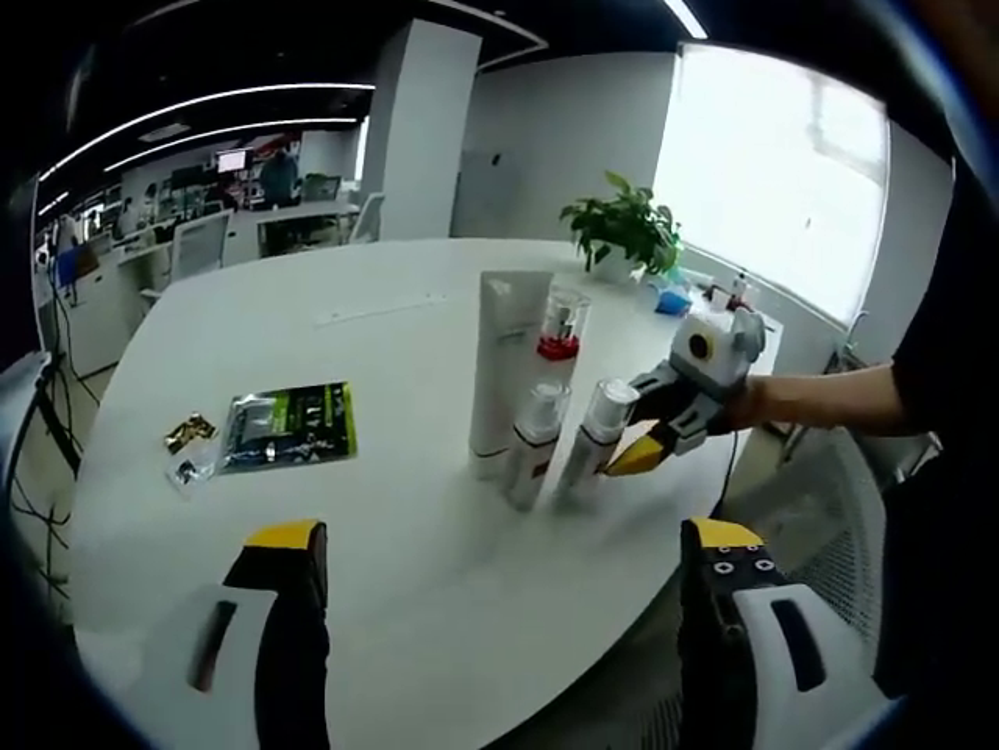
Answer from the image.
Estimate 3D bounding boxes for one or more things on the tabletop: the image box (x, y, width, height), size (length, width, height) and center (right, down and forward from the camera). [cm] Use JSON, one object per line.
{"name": "white squeeze tube", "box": [501, 381, 69, 130], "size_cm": [3.2, 2.0, 12.1], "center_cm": [2.2, 6.5, 24.5]}

